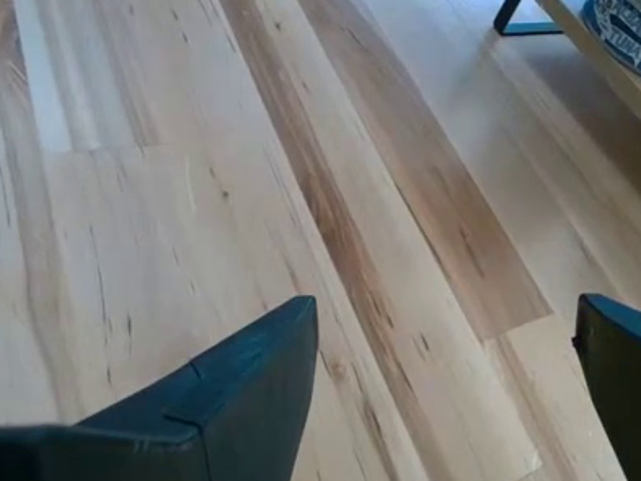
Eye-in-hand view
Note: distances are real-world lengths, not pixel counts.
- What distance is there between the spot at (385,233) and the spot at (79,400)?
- Straight line: 123 millimeters.
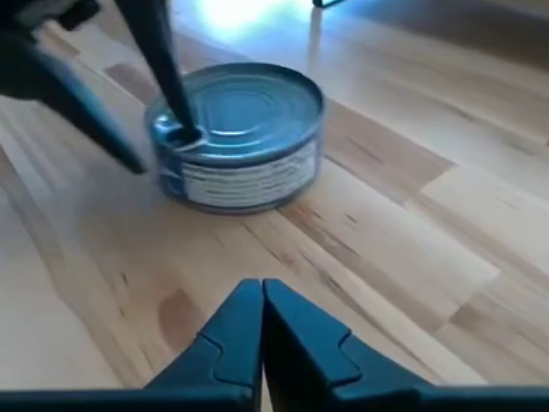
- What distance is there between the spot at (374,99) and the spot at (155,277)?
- Straight line: 172 millimeters.
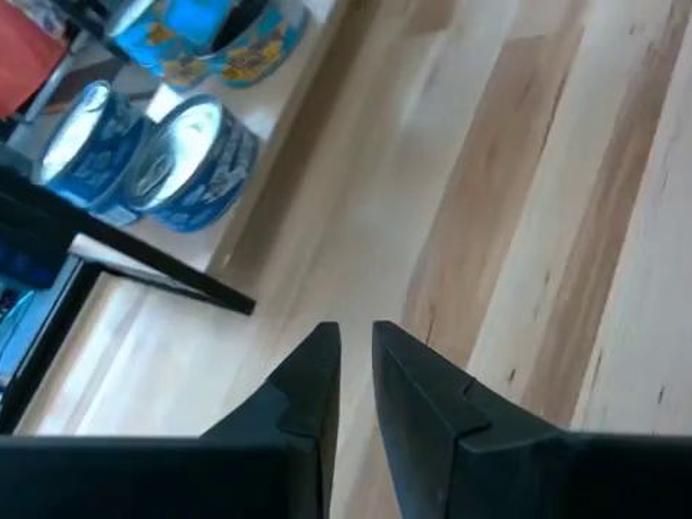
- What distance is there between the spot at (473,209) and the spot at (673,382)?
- Straight line: 112 millimeters.
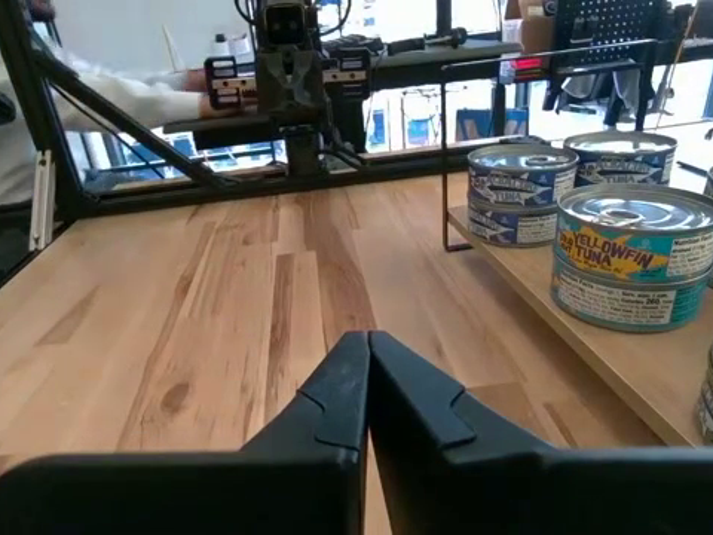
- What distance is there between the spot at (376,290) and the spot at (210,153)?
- Straight line: 476 millimeters.
